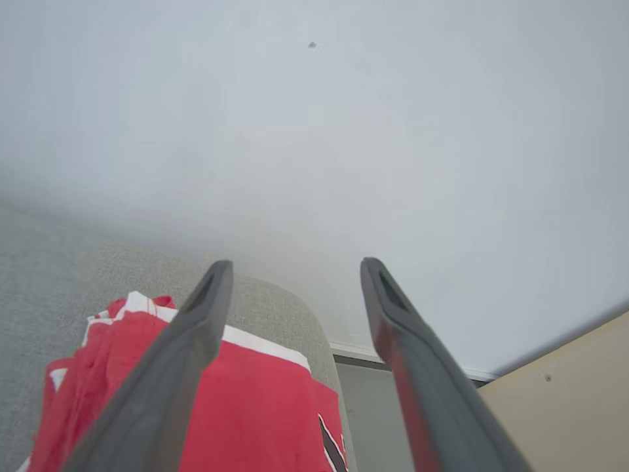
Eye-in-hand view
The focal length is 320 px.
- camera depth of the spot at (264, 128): 356 mm
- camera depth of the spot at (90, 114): 326 mm
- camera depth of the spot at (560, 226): 485 mm
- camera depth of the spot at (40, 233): 254 mm
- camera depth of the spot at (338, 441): 227 mm
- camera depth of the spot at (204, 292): 94 mm
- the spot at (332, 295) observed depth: 522 mm
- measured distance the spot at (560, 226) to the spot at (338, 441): 468 mm
